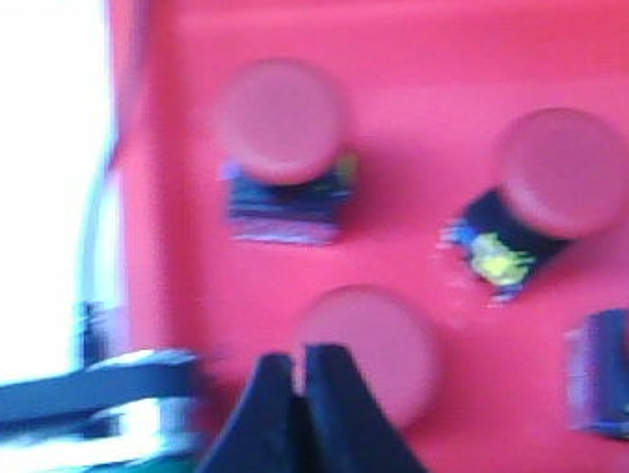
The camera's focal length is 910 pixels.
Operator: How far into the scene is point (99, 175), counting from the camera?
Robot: Maybe 13.0 inches.
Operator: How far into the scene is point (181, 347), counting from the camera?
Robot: Maybe 11.5 inches.
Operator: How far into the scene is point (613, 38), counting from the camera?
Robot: Maybe 13.9 inches.
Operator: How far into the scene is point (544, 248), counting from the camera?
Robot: Maybe 11.1 inches.
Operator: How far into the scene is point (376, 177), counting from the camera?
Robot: Maybe 13.0 inches.
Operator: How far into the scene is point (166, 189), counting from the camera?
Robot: Maybe 11.9 inches.
